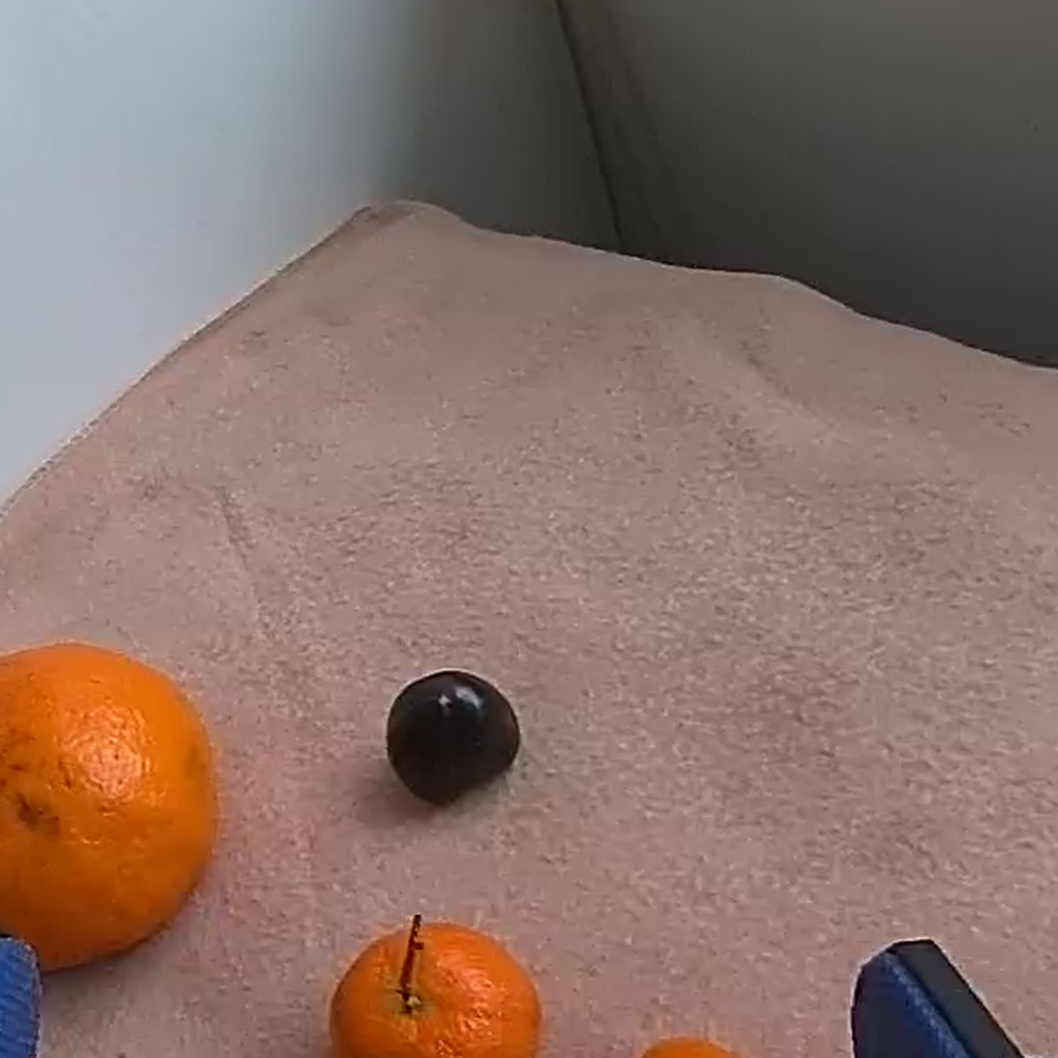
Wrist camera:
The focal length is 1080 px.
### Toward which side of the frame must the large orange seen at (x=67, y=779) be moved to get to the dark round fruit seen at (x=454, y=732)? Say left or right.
right

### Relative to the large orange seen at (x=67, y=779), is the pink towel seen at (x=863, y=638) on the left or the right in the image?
right

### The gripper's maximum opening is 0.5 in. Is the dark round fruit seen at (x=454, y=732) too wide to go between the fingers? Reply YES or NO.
YES.

